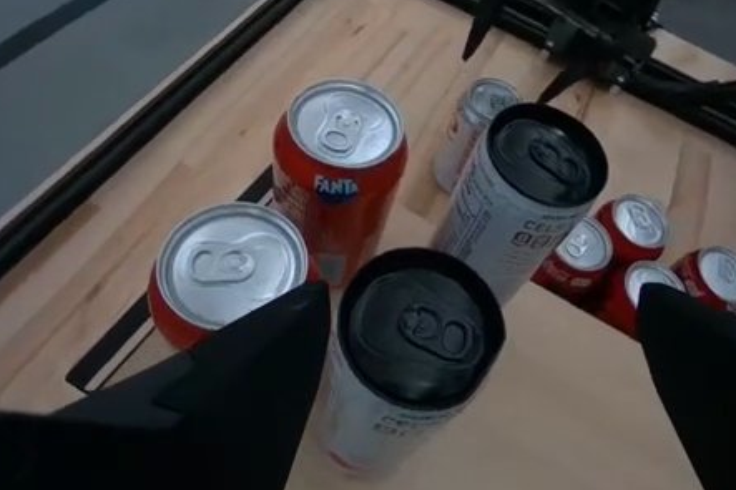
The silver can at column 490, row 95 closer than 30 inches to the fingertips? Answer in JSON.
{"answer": true}
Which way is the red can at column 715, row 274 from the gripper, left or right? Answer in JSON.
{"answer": "right"}
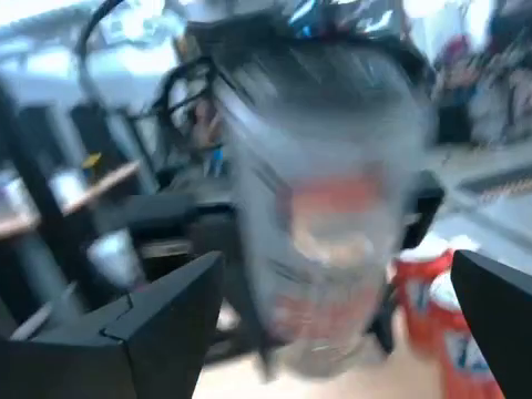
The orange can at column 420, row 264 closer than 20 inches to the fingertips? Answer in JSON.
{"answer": true}
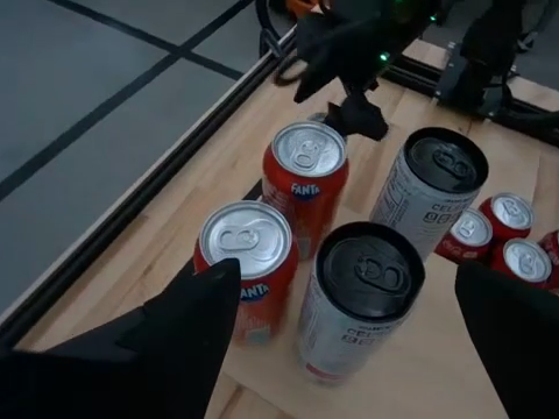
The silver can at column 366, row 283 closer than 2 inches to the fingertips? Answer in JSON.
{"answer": false}
